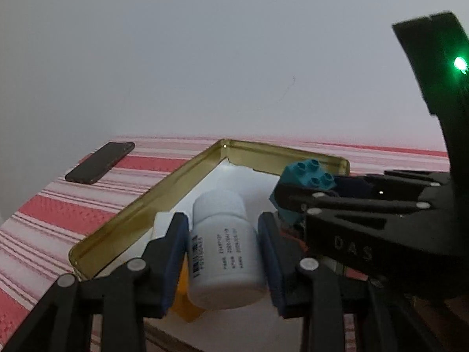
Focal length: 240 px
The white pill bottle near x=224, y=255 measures 3.0 centimeters across.
